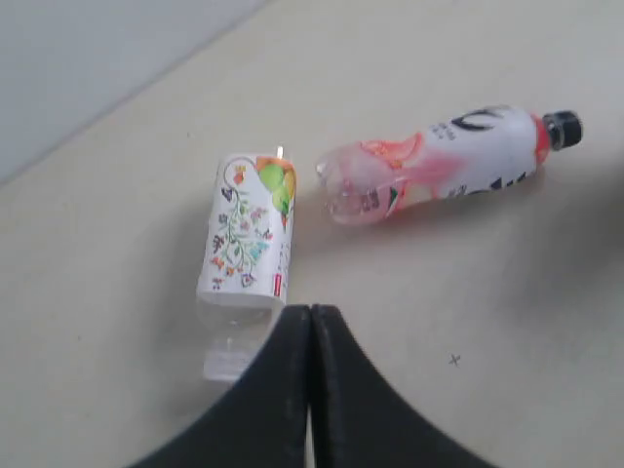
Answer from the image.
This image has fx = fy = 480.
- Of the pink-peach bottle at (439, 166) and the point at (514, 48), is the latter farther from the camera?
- yes
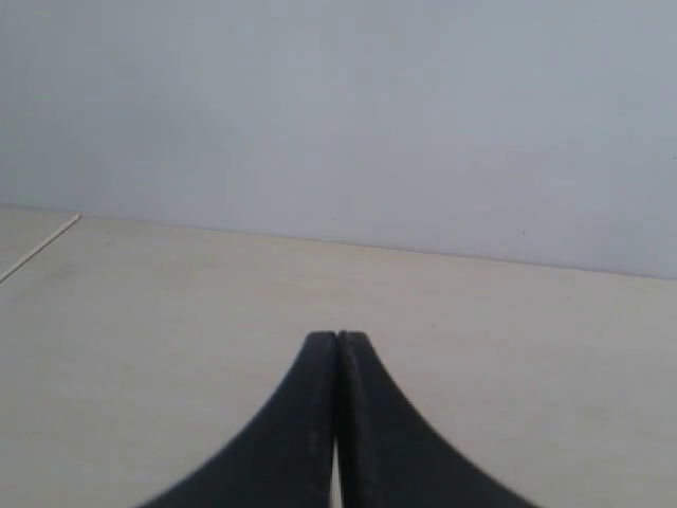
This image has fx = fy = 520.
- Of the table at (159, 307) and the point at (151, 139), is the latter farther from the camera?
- yes
